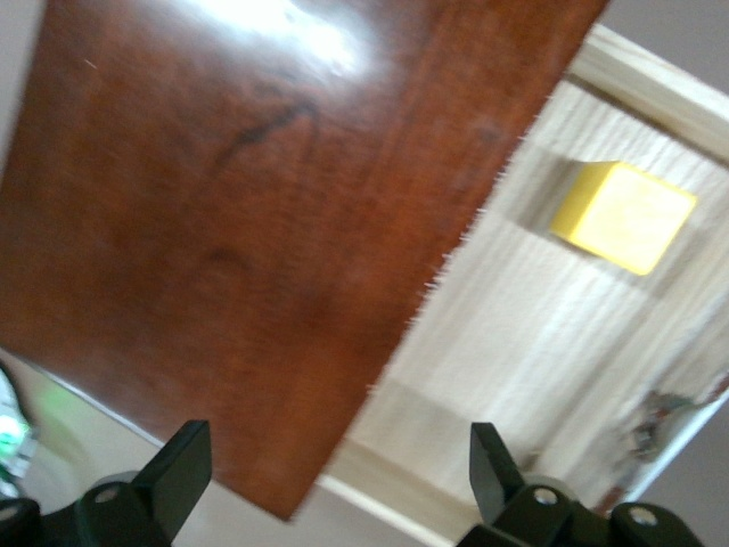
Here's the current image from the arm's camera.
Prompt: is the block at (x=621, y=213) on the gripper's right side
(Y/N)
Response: Y

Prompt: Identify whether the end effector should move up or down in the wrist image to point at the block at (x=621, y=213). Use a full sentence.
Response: In the wrist camera frame, the gripper points at the block at (x=621, y=213) by going up.

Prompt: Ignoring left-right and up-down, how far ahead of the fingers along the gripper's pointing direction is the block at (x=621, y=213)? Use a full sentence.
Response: Along where the gripper points, the separation between its tips and the block at (x=621, y=213) is 84 millimetres.

